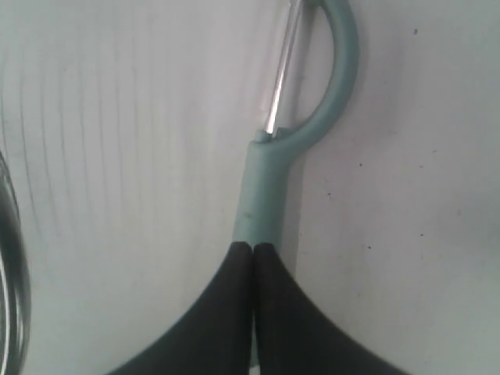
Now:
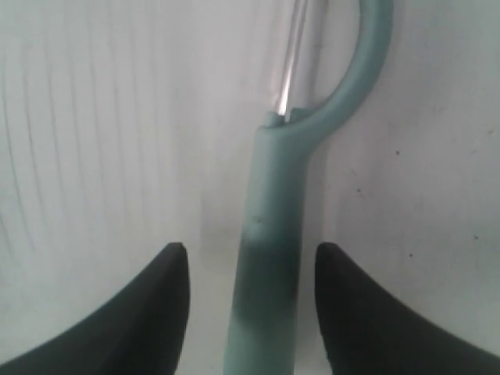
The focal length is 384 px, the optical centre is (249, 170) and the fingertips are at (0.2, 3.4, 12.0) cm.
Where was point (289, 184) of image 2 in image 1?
[273, 188]
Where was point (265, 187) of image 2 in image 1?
[254, 190]
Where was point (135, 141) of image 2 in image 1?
[149, 149]
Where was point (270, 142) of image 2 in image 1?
[259, 155]
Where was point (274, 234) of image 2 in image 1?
[260, 228]
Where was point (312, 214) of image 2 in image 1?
[291, 211]
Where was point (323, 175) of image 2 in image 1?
[301, 181]
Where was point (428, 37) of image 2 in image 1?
[388, 73]
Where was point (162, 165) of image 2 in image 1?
[171, 170]
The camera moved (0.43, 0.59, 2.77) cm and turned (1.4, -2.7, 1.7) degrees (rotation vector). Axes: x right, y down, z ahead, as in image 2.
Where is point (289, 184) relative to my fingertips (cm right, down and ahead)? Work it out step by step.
Match in image 1: (273, 188)
Lens distortion: small
Without the rotation = (273, 188) rotated by (-1.4, 2.7, -1.7) degrees = (292, 197)
Disparity in y = 197 - 184 = 13 px
Pixels from centre = 197 - 170 = 27 px
Depth = (focal length * move down - pixels from centre * move ahead) / disparity = (384 * 0.59 - 27 * 2.77) / 13 = (226.56 - 74.79) / 13 = 151.77 / 13 = 11.7 cm
Right of the camera = (x - centre x) * depth / focal length = (289 - 249) * 11.7 / 384 = 1.2 cm
Down from the camera = (y - centre y) * depth / focal length = (184 - 170) * 11.7 / 384 = 0.4 cm
Offset = (right, down, depth) - fingertips = (1.2, 0.4, 11.7) - (0.2, 3.4, 12.0) = (1.0, -3.0, -0.3) cm
Between the fingers? no
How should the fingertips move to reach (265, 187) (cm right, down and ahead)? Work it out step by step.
Match in image 1: (254, 190)
Lens distortion: small
Without the rotation = (254, 190) rotated by (-1.4, 2.7, -1.7) degrees = (273, 199)
Disparity in y = 199 - 187 = 12 px
Pixels from centre = 199 - 170 = 29 px
Depth = (focal length * move down - pixels from centre * move ahead) / disparity = (384 * 0.59 - 29 * 2.77) / 12 = (226.56 - 80.33) / 12 = 146.23 / 12 = 12.2 cm
Right of the camera = (x - centre x) * depth / focal length = (265 - 249) * 12.2 / 384 = 0.5 cm
Down from the camera = (y - centre y) * depth / focal length = (187 - 170) * 12.2 / 384 = 0.5 cm
Offset = (right, down, depth) - fingertips = (0.5, 0.5, 12.2) - (0.2, 3.4, 12.0) = (0.3, -2.9, 0.2) cm
Between the fingers? no
